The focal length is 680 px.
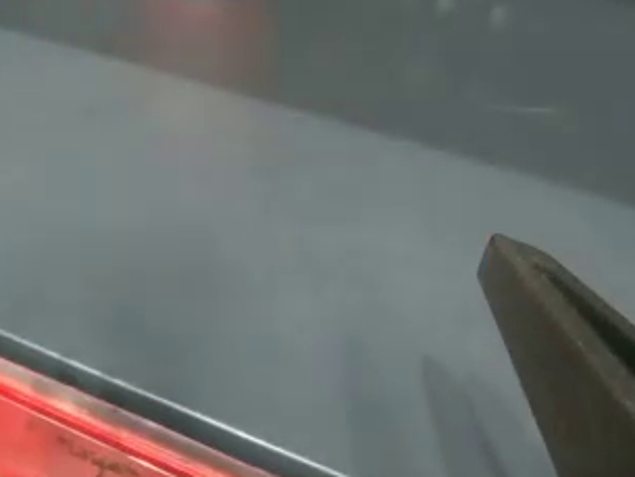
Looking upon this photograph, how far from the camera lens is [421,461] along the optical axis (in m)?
0.190

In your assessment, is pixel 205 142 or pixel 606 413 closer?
pixel 606 413

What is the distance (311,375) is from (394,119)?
0.132 metres

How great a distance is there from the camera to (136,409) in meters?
0.185

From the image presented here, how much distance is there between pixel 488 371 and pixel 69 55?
22.2 cm

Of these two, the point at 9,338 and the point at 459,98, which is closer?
the point at 9,338

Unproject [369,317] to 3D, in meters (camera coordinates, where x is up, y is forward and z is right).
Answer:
(-0.025, 0.220, 0.015)

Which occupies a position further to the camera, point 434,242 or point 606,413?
point 434,242

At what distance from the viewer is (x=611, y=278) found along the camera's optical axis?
248 millimetres

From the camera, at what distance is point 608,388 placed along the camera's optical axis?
0.308 feet

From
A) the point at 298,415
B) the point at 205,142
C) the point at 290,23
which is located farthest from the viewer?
the point at 290,23

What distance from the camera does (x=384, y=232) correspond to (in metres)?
0.247

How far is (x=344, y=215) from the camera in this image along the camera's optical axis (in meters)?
0.250

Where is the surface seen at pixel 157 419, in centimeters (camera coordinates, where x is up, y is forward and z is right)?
(-5.1, 18.5, -4.5)

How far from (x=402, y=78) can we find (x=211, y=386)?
0.183 meters

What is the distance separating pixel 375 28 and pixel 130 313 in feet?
0.694

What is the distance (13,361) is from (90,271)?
1.54 inches

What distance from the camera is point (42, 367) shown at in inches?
7.54

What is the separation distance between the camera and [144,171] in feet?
0.823

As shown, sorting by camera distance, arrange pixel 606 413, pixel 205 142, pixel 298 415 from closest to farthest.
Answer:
pixel 606 413, pixel 298 415, pixel 205 142

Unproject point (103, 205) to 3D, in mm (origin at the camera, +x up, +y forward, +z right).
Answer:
(12, 236, -77)

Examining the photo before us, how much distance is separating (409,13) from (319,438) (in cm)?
25.0

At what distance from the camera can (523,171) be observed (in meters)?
0.281
